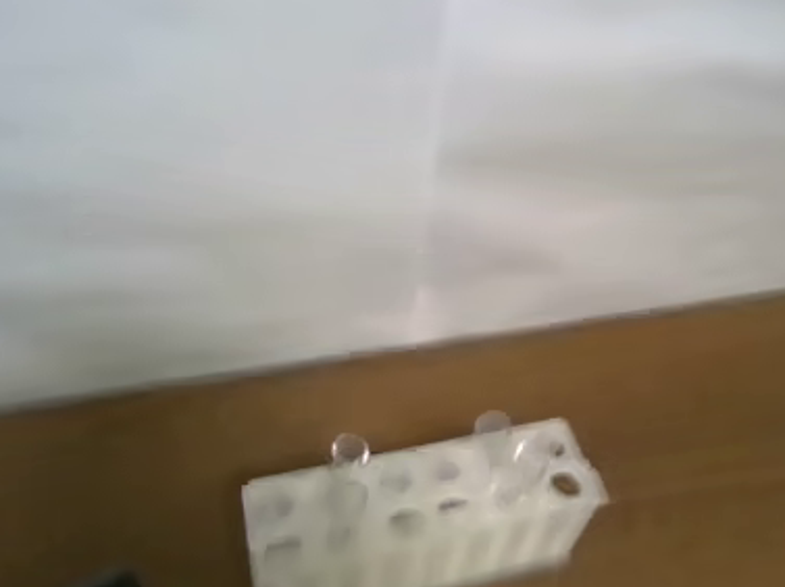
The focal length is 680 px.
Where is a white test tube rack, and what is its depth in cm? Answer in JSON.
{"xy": [423, 531], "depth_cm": 33.5}
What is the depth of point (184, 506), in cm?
41.5
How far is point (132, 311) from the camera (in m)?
0.407
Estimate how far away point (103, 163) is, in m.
0.328
